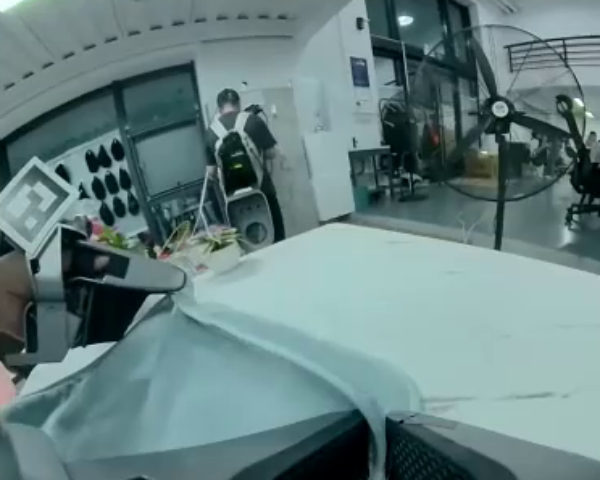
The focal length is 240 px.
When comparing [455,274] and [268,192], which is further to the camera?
[268,192]

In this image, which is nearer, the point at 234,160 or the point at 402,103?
the point at 234,160

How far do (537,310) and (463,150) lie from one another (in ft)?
3.378

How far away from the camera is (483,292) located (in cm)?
18.7

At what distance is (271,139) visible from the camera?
6.428 feet

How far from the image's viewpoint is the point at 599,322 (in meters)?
0.092

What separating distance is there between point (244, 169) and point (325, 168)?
1325mm

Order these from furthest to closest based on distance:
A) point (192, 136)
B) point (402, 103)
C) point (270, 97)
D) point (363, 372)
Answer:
point (402, 103) > point (192, 136) > point (270, 97) > point (363, 372)

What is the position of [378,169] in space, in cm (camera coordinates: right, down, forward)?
(114.0, -111.1, 363.4)

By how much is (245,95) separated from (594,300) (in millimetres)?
2945

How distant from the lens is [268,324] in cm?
24.0

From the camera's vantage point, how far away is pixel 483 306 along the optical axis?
0.167 m

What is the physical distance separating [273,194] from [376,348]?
1962 mm

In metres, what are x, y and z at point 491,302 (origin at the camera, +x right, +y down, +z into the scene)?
(0.170, 0.051, 0.170)

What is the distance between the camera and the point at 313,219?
9.857 feet

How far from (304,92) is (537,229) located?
9.067 ft

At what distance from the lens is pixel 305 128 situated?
9.230 feet

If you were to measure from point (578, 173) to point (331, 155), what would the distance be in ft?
8.303

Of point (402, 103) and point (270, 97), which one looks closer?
point (270, 97)

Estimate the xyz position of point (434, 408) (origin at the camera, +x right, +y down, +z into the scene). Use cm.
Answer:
(7.1, 9.4, 10.1)

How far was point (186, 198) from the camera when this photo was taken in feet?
10.184

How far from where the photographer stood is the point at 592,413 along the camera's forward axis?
0.046 metres

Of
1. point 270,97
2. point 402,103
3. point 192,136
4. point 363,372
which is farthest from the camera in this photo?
point 402,103
